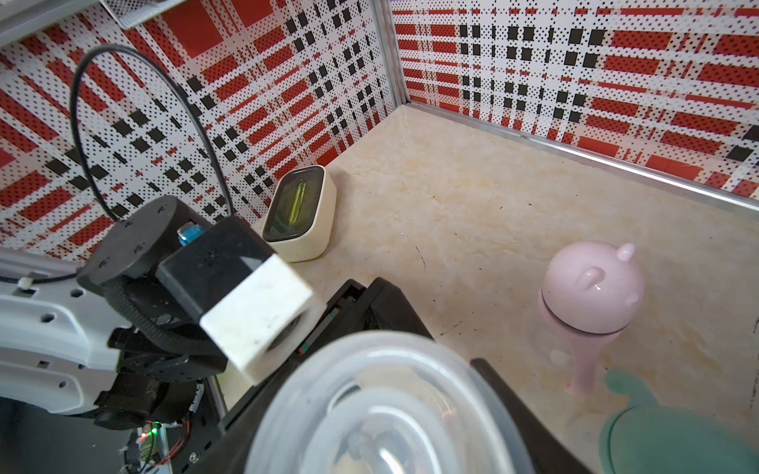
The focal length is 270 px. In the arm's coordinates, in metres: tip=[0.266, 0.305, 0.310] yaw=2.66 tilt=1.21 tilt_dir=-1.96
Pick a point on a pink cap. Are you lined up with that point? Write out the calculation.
Pink cap: pixel (591, 287)
Going straight down, the gripper lands at: (445, 459)
Error right in the image ≈ 0.137 m
Error up in the image ≈ 0.083 m
Image right, in the arm's axes = (cos(yaw), sin(yaw)) = (cos(2.66), sin(2.66)) = (-0.886, 0.463)
Image up, in the arm's axes = (-sin(yaw), cos(yaw)) = (-0.463, -0.886)
Move = error right * image right + error up * image up = 0.137 * (-0.886, 0.463) + 0.083 * (-0.463, -0.886) = (-0.160, -0.010) m
Goal = tip + move = (0.266, 0.305) + (-0.160, -0.010) = (0.106, 0.295) m
Length of the move = sqrt((-0.160)^2 + (-0.010)^2) = 0.160 m
Lined up (within 0.02 m)? 0.160 >= 0.02, so no
